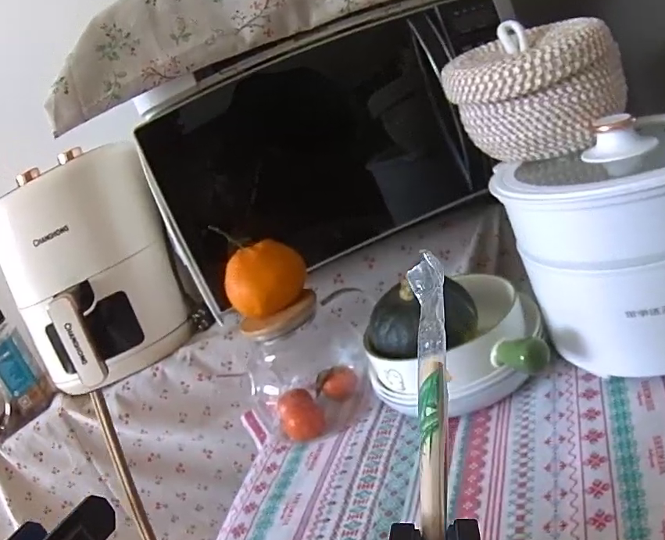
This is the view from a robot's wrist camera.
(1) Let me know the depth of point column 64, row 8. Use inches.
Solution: 34.0
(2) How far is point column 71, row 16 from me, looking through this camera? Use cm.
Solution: 87.0
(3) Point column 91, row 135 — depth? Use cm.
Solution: 92.2
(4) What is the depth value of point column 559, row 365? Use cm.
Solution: 51.1
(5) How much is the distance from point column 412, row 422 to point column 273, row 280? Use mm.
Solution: 192
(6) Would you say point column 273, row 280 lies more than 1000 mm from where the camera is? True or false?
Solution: False.
